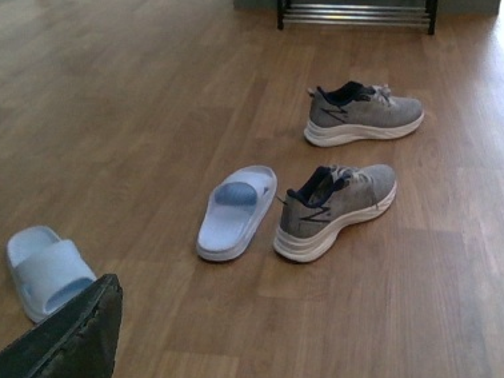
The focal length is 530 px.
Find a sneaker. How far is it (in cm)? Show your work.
Pixel: (342, 195)
Endpoints: (311, 177), (345, 226)
Size in the image = sqrt((345 - 311)^2 + (226 - 177)^2) = 60 px
Physical size ≈ 10.0 cm
Depth = focal length * physical size / size in the image = 530 * 10.0 / 60 = 88.3 cm
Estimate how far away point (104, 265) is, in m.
0.844
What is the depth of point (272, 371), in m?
0.675
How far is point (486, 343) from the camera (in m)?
0.705
